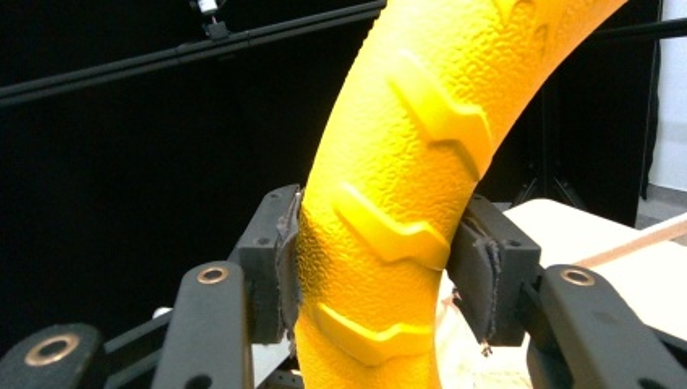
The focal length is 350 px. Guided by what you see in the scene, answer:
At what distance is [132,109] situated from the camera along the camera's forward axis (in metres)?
0.942

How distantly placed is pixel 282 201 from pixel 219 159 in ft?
3.393

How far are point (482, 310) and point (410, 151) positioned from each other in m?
0.039

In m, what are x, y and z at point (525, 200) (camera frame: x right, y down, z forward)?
(0.685, 0.023, 1.314)

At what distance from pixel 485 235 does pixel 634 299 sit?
40.4 centimetres

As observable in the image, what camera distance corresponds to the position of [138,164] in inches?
38.85

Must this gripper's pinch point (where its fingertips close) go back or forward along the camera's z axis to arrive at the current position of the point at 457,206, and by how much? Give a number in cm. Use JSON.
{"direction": "back", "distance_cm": 3.2}

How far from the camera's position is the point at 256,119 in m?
1.060

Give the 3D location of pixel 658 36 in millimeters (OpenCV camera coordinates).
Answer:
(807, -403, 896)

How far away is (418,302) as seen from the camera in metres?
0.083

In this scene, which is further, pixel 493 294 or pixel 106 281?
pixel 106 281

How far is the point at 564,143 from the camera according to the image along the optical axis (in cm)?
124.7

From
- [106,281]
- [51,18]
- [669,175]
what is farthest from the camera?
[669,175]

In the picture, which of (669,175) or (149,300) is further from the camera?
(669,175)

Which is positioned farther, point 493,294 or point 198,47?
point 198,47

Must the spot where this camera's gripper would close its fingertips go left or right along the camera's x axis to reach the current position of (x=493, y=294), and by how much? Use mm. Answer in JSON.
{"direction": "right", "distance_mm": 23}

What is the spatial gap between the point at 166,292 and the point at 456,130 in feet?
4.103

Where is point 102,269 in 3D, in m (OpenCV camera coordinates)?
(-0.711, 0.225, 1.037)

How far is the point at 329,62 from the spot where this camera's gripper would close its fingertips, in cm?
105.1

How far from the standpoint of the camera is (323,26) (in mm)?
980

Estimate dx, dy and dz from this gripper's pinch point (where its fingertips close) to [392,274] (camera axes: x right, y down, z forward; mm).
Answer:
(2, 12, -33)

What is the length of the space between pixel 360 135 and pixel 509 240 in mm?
38

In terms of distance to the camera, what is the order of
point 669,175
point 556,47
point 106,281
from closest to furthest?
point 556,47, point 106,281, point 669,175

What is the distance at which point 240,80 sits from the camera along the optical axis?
1010 millimetres

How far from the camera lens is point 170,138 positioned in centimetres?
99.6

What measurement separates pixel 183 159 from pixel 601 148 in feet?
4.366

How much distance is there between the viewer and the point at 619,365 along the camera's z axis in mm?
48
